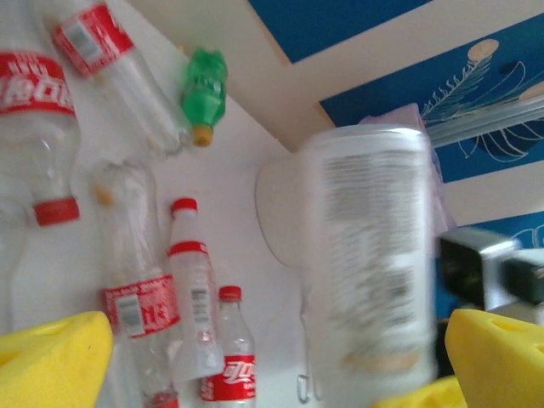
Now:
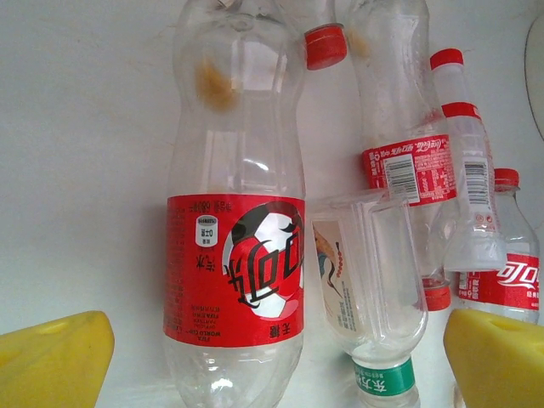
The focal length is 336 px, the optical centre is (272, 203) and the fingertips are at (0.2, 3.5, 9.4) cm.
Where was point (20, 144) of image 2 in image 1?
out of view
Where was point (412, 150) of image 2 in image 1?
[137, 291]
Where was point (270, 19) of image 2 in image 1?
out of view
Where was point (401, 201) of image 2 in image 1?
[129, 333]
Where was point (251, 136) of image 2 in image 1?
out of view
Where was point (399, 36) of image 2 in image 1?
[130, 203]
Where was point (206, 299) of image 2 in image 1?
out of view
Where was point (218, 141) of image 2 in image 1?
out of view
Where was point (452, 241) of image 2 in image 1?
[179, 358]
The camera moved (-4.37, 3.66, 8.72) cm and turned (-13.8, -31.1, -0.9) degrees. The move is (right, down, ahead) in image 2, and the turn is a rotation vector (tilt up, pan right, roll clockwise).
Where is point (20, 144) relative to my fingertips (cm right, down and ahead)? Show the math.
Match in image 1: out of view, so can't triangulate
Depth ≈ 15.8 cm
Right of the camera ≈ -12.0 cm
Down from the camera ≈ -2.8 cm
From the fingertips = (right, down, depth) - fingertips = (-12.0, -2.8, 15.8) - (0.2, 3.5, 9.4) = (-12.2, -6.3, 6.4) cm
Is that point where the fingertips would close? no
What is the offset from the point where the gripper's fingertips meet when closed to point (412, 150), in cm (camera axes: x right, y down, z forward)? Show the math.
Match in image 1: (137, 291)
Lens distortion: small
Without the rotation = (137, 291) rotated by (13.8, 31.1, 0.9) degrees = (328, 203)
Parallax in x = 328 - 412 = -84 px
Pixels from centre = 328 - 272 = 56 px
Depth = (focal length * move right - pixels from centre * move ahead) / parallax = (336 * (-4.37) - 56 * 8.72) / (-84) = (-1468.32 - 488.32) / (-84) = -1956.64 / (-84) = 23.3 cm
Right of the camera = (x - centre x) * depth / focal length = (412 - 272) * 23.3 / 336 = 9.7 cm
Down from the camera = (y - centre y) * depth / focal length = (150 - 203) * 23.3 / 336 = -3.7 cm
From the fingertips = (right, down, depth) - fingertips = (9.7, -3.7, 23.3) - (0.2, 3.5, 9.4) = (9.5, -7.2, 13.9) cm
Is that point where the fingertips would close? no
